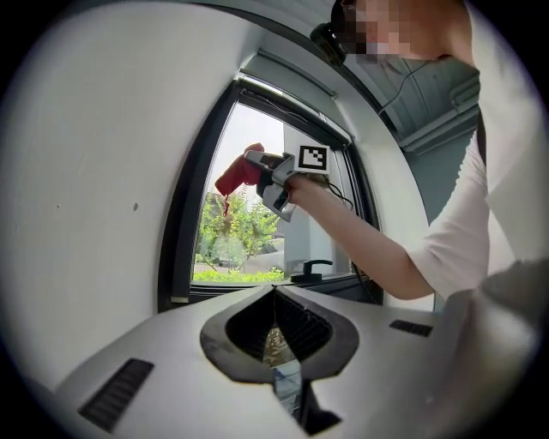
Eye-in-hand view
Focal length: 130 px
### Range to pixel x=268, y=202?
about 25.2 centimetres

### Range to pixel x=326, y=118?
about 57.6 centimetres

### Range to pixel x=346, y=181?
about 65.2 centimetres

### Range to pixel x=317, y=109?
about 53.1 centimetres

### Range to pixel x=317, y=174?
about 21.7 centimetres

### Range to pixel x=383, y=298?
about 41.9 centimetres

